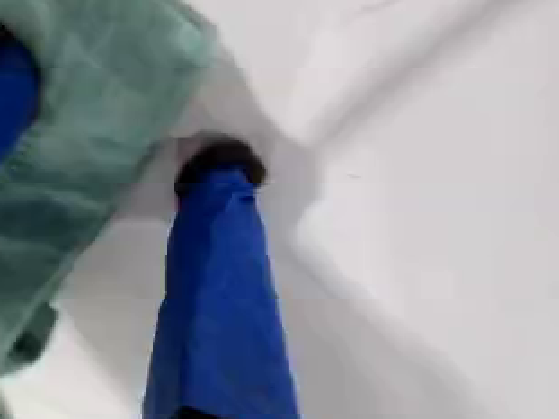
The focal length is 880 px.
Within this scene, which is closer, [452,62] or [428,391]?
[452,62]

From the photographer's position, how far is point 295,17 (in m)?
0.176

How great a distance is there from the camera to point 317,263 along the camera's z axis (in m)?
0.210

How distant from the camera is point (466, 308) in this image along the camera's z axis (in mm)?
207

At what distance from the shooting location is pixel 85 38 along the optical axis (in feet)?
0.565

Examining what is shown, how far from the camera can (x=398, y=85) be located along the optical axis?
181 mm

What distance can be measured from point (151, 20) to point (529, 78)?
0.073 metres

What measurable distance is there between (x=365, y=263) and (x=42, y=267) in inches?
2.94

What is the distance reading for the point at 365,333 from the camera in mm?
218

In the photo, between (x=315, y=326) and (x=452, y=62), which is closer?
(x=452, y=62)

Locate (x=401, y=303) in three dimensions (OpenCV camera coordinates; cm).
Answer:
(2.8, 2.2, 21.1)

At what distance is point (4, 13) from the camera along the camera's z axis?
0.569 feet

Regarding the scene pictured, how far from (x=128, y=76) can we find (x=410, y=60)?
56 millimetres

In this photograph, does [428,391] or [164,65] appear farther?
[428,391]

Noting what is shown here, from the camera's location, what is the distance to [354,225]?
20.2 centimetres

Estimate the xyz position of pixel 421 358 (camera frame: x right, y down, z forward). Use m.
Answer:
(0.034, 0.036, 0.218)

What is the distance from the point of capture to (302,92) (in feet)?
0.608

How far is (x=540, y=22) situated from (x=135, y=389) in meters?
0.152

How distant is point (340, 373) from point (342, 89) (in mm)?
80

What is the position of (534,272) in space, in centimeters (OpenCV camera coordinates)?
(5.5, 1.4, 19.8)

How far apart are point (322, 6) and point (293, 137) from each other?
3.0 cm
